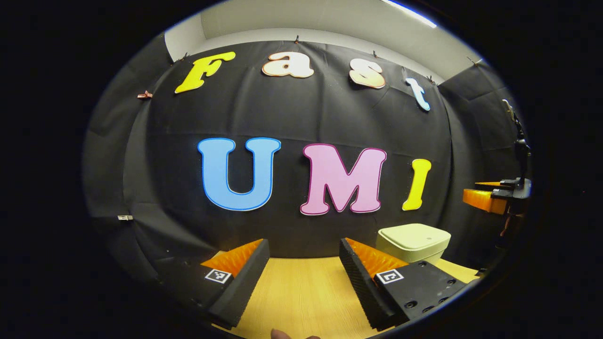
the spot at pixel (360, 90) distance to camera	56.4 cm
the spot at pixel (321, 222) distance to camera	57.3 cm
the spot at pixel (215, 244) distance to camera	56.2 cm
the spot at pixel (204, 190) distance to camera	52.3 cm
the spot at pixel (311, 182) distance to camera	55.6 cm
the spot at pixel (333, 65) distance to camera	55.6 cm
